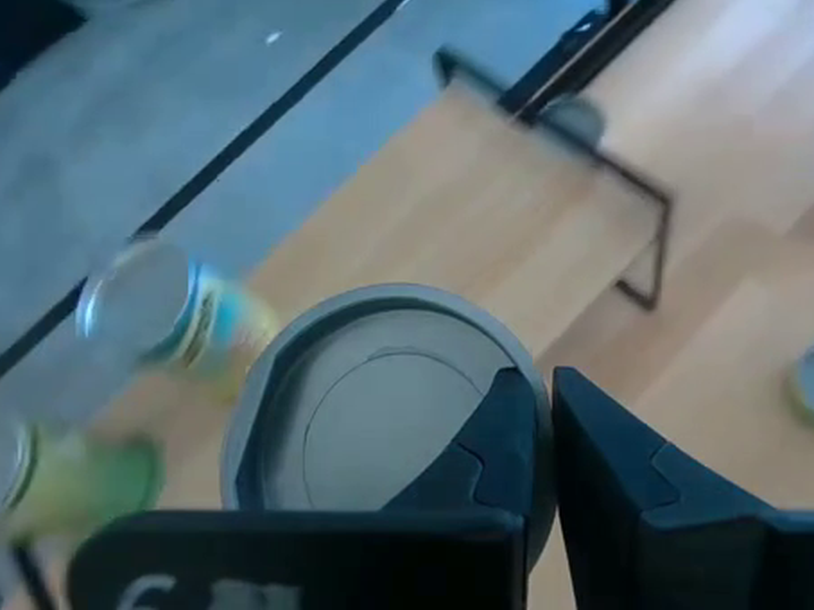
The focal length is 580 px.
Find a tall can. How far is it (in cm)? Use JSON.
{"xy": [165, 313], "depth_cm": 30.0}
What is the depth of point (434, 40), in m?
1.88
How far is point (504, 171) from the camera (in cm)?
40.3
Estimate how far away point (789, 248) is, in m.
0.49
